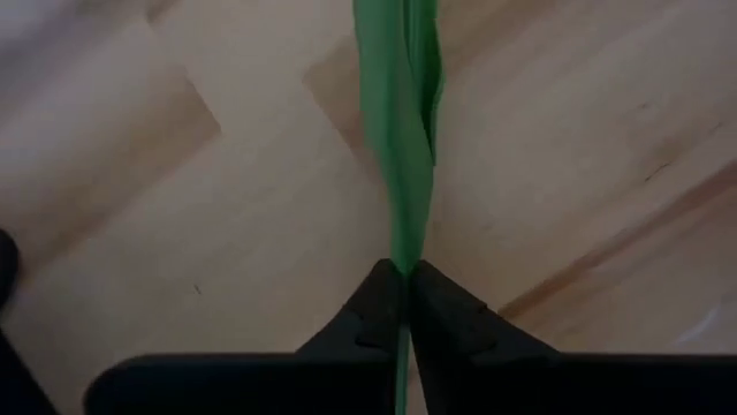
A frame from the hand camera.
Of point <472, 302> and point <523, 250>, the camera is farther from point <523, 250>.
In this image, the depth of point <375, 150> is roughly 11.4 cm.
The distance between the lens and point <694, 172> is 11.4 cm.
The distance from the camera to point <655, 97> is 11.4 cm.
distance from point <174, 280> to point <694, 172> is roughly 17.0 cm
